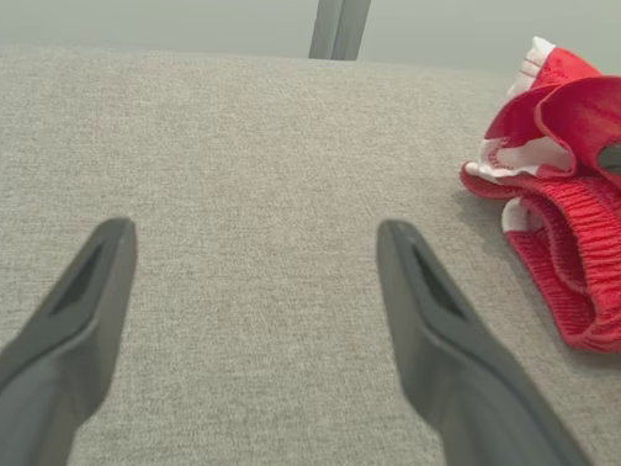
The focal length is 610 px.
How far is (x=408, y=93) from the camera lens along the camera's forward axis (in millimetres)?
398

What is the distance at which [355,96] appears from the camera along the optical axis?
383mm

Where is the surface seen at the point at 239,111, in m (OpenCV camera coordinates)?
(-0.041, -0.070, 0.342)

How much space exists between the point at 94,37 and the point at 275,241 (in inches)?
19.99

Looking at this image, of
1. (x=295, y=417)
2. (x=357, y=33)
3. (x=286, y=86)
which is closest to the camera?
(x=295, y=417)

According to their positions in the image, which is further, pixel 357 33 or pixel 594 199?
pixel 357 33

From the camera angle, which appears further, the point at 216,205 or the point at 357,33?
the point at 357,33

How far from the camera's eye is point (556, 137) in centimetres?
25.6

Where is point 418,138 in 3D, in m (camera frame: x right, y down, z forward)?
(0.061, -0.054, 0.351)

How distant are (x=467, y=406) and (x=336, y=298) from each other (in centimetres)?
16.2

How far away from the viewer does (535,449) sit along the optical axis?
0.07m

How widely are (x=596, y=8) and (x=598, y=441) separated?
0.74 metres

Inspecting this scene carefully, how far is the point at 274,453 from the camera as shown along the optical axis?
7.44 inches

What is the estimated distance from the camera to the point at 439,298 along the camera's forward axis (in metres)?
0.10

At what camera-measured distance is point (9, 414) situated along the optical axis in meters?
0.07

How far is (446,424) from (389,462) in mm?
121

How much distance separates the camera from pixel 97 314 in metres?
0.09

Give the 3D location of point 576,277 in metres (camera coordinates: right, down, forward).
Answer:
(0.104, 0.018, 0.251)

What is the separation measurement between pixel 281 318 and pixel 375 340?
1.40 inches

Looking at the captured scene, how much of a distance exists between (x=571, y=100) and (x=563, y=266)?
0.07m

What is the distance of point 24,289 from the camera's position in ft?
0.70

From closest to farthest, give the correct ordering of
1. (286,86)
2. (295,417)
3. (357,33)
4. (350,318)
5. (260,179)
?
(295,417) < (350,318) < (260,179) < (286,86) < (357,33)

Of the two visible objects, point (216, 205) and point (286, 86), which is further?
point (286, 86)
